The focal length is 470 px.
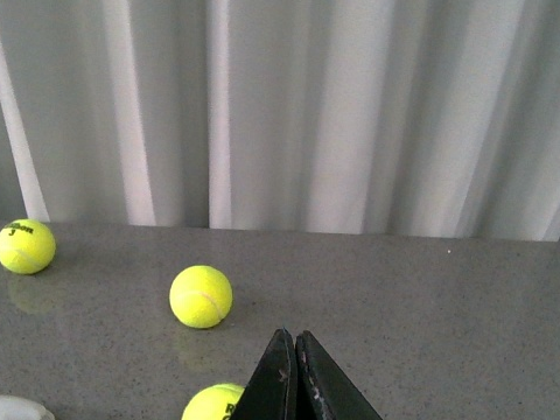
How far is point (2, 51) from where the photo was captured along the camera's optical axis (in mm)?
583

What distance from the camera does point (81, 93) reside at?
25.67 inches

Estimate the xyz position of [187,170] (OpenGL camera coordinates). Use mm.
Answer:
(-142, 59, -704)

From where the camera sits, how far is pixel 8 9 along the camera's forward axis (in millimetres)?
566

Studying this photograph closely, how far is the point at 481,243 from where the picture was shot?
0.708 metres

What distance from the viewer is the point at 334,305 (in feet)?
1.808

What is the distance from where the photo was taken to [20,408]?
0.321m

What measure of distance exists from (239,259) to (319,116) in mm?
227

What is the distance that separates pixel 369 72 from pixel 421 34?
3.24 inches

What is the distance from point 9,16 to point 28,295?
350mm

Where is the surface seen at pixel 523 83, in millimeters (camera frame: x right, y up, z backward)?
(325, 169, -656)

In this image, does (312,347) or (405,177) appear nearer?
(312,347)

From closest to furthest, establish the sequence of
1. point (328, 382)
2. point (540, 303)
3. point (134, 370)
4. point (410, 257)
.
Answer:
point (328, 382) < point (134, 370) < point (540, 303) < point (410, 257)

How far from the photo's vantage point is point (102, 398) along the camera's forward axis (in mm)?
402

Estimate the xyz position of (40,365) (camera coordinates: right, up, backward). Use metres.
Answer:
(-0.239, -0.155, -0.436)

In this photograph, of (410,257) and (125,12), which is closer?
(125,12)

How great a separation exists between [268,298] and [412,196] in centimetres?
30.4

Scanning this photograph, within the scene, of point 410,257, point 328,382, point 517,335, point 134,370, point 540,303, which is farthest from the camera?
point 410,257

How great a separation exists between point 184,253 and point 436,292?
1.094 feet

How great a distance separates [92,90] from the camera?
641 mm

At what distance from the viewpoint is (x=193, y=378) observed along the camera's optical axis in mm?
430

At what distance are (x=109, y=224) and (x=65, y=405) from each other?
1.180ft
